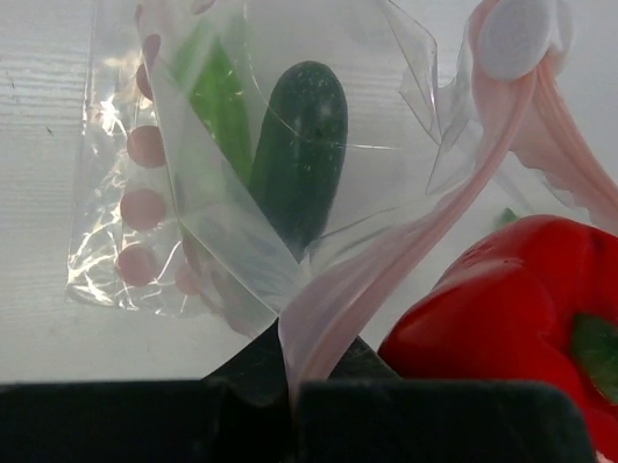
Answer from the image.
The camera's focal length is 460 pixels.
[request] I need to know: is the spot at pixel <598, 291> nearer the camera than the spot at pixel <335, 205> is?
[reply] yes
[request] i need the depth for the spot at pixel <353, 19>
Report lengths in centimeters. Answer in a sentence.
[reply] The camera depth at the spot at pixel <353, 19> is 29.2 cm.
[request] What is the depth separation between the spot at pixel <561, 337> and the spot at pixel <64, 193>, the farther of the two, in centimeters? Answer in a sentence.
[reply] Relative to the camera, the spot at pixel <64, 193> is deeper than the spot at pixel <561, 337> by 19.1 cm.
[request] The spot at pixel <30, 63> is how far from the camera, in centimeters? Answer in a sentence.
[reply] The estimated depth of the spot at pixel <30, 63> from the camera is 26.8 cm.
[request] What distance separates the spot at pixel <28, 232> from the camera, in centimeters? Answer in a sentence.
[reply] The estimated depth of the spot at pixel <28, 232> from the camera is 29.0 cm.
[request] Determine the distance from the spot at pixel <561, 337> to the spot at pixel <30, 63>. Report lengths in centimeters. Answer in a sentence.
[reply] The 3D distance between the spot at pixel <561, 337> and the spot at pixel <30, 63> comes to 29.8 cm.
